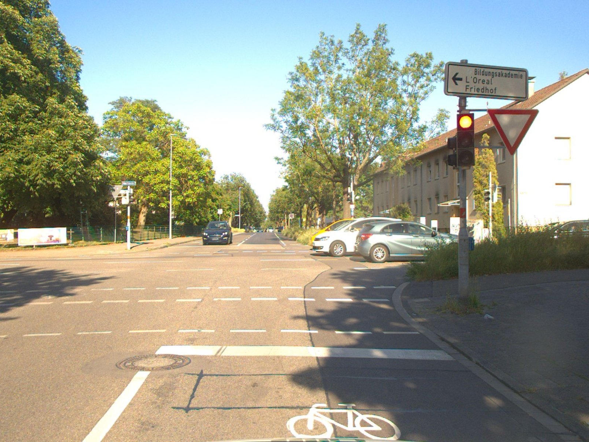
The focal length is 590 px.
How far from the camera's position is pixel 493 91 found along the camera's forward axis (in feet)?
32.1

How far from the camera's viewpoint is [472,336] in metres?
7.76

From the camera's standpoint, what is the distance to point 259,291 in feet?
40.6

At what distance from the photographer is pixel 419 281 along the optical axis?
45.6ft

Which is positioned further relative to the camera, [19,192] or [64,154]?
[19,192]

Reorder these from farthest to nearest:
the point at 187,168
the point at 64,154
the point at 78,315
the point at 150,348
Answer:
the point at 187,168 → the point at 64,154 → the point at 78,315 → the point at 150,348

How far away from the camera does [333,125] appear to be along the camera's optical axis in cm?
3993

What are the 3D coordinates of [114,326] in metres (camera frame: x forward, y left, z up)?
(8.58, 2.61, -1.45)

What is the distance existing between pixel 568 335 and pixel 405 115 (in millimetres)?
31312

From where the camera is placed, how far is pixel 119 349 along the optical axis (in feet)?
22.6

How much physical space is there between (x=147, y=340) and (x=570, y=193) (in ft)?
118

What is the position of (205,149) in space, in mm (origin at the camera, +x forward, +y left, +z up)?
(52862, 7916, 6064)

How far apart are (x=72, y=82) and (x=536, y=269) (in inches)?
1091

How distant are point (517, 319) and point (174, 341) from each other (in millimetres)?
4853

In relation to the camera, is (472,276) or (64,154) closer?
(472,276)

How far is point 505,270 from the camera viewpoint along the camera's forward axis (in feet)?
46.6

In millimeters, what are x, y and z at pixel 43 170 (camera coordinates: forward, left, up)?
(28241, 12015, 2309)

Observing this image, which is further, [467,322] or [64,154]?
[64,154]

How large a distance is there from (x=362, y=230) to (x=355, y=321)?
12423 mm

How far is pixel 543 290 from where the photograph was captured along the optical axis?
10.9m

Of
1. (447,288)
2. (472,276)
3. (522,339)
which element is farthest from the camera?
(472,276)

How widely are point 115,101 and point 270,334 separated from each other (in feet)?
240

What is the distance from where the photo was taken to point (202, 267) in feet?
62.4
